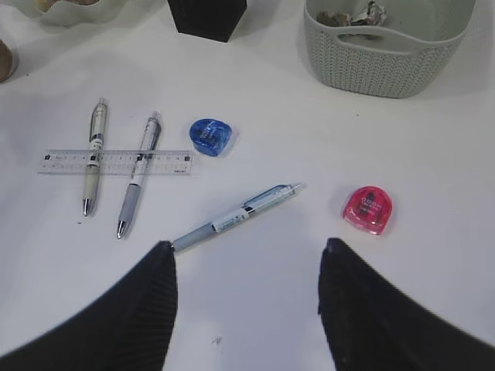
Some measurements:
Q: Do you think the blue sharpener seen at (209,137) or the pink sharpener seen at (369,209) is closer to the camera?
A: the pink sharpener
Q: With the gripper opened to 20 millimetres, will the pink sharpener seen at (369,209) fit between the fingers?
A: no
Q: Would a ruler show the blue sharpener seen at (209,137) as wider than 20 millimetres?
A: yes
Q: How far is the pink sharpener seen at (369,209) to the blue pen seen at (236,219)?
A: 119 millimetres
